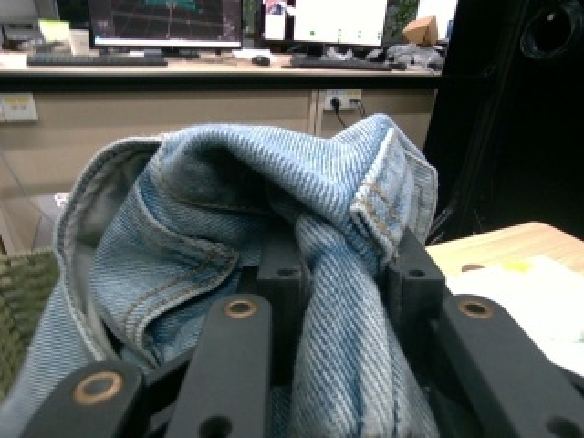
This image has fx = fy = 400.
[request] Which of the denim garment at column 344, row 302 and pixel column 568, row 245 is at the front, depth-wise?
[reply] denim garment at column 344, row 302
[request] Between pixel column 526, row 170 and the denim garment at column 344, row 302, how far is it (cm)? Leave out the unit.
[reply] 142.4
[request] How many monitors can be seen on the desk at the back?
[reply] There are two monitors on the desk.
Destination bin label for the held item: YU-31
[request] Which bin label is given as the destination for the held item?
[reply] The destination bin label is YU-31.
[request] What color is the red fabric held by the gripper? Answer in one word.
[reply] Blue
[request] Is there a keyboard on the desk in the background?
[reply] Yes, there is.
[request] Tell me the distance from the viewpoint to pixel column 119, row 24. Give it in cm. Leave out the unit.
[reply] 131.2
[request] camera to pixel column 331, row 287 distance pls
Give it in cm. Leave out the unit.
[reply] 8.0
